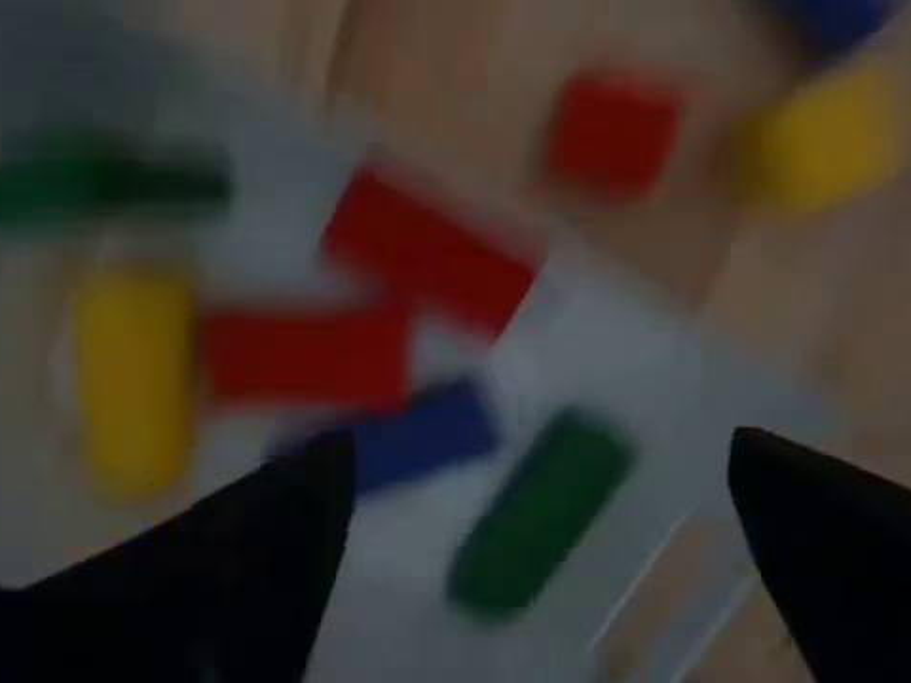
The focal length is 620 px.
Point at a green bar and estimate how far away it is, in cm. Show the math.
Pixel: (541, 509)
Edge pixels: (471, 611), (606, 423)
Apparent size = √((606 - 471)² + (611 - 423)²) = 231 px
True size ≈ 8.3 cm
Depth = focal length · true size / apparent size = 620 · 8.3 / 231 = 22.3 cm
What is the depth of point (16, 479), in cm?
20.5
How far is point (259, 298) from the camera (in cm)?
19.4
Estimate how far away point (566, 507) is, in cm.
20.8
